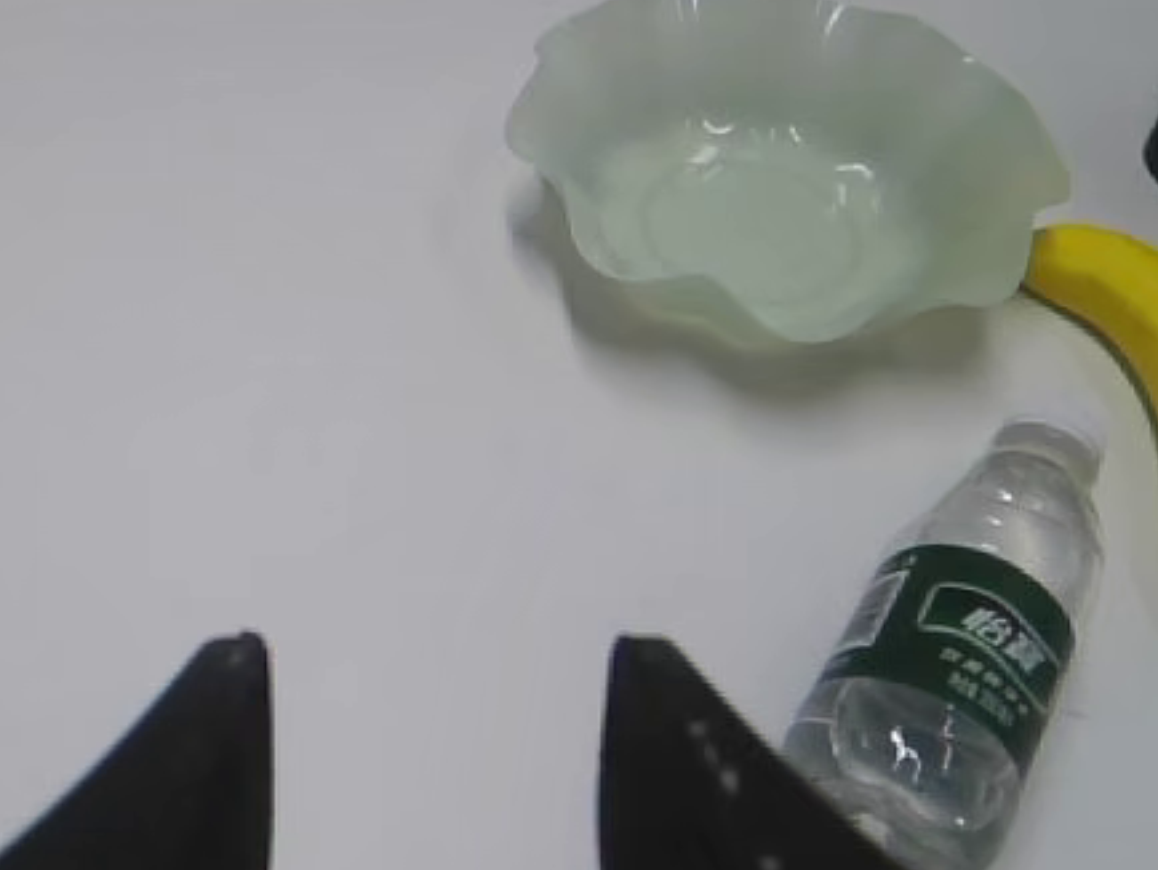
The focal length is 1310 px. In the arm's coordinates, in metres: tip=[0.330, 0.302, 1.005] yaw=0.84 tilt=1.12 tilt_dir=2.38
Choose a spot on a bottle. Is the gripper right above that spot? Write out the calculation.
Bottle: pixel (953, 652)
Where the gripper would land: below the image
Error right in the image ≈ 0.150 m
Error up in the image ≈ 0.126 m
Image right, in the arm's axes = (cos(yaw), sin(yaw)) = (cos(0.84), sin(0.84)) = (0.667, 0.745)
Image up, in the arm's axes = (-sin(yaw), cos(yaw)) = (-0.745, 0.667)
Move = error right × image right + error up × image up = 0.150 × (0.667, 0.745) + 0.126 × (-0.745, 0.667) = (0.006, 0.196) m
Target = tip + move = (0.330, 0.302) + (0.006, 0.196) = (0.336, 0.498) m
Length of the move = √(0.006² + 0.196²) = 0.196 m
Lined up (within 0.02 m)? 0.196 ≥ 0.02, so no
